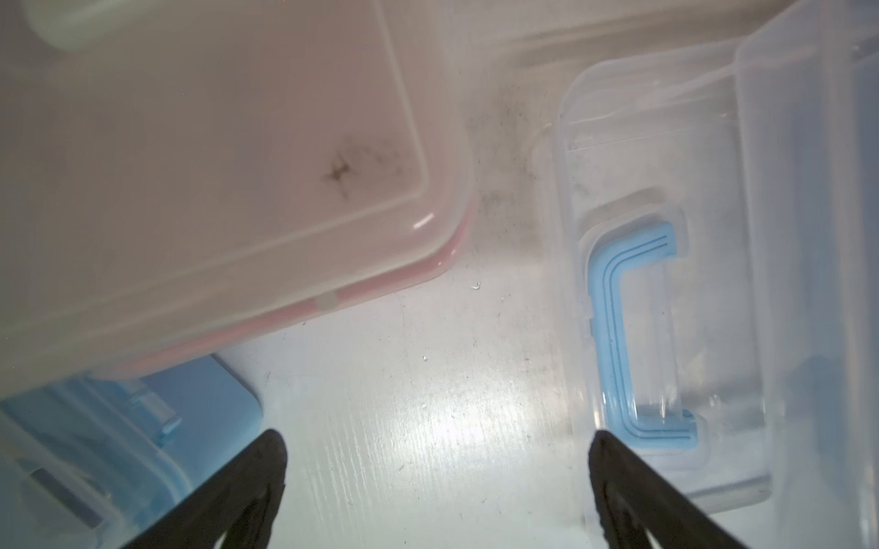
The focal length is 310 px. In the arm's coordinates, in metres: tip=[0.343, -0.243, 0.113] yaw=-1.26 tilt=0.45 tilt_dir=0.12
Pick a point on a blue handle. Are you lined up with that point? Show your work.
Blue handle: at (651, 244)
Where the gripper would land: (423, 354)
Offset right in the picture ≈ 0.146 m
Offset up in the picture ≈ 0.065 m
Picture right, in the arm's axes = (cos(yaw), sin(yaw)) = (cos(-1.26), sin(-1.26)) = (0.306, -0.952)
Picture up, in the arm's axes = (-sin(yaw), cos(yaw)) = (0.952, 0.306)
Move = offset right × picture right + offset up × picture up = 0.146 × (0.306, -0.952) + 0.065 × (0.952, 0.306) = (0.107, -0.119) m
Target = tip + move = (0.343, -0.243) + (0.107, -0.119) = (0.450, -0.362) m
Length of the move = √(0.107² + (-0.119)²) = 0.160 m
Lined up (within 0.02 m)? 0.160 ≥ 0.02, so no
